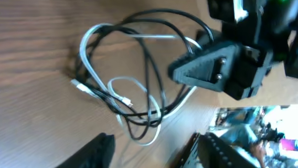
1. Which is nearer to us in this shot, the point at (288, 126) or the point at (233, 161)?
the point at (233, 161)
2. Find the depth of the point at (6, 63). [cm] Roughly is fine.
24 cm
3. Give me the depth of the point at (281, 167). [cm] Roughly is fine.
167 cm
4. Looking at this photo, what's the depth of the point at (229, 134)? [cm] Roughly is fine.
196 cm
